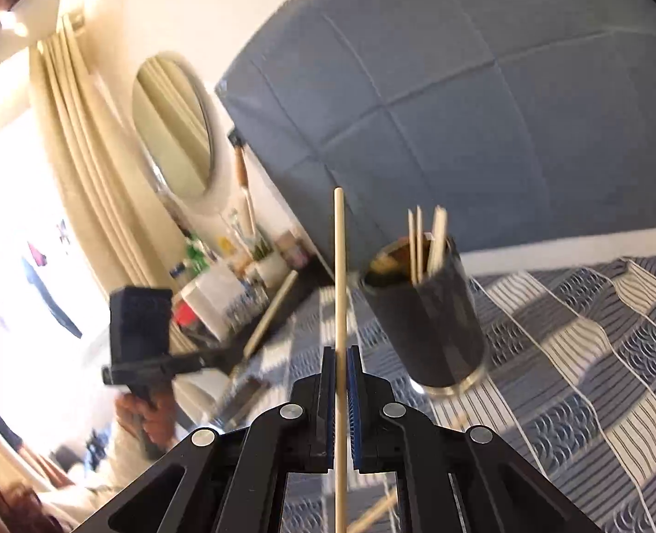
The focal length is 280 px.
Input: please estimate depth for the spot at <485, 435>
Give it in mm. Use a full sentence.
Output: The camera sees the spot at <485, 435> at a depth of 57 mm.
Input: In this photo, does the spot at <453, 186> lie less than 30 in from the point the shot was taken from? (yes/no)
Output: yes
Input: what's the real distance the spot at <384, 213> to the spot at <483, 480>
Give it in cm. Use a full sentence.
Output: A straight line from the spot at <384, 213> to the spot at <483, 480> would be 55.1 cm long.
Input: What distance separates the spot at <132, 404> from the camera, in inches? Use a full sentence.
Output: Along the camera's viewing axis, the spot at <132, 404> is 8.9 in out.
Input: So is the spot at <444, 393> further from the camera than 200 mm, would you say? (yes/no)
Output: yes
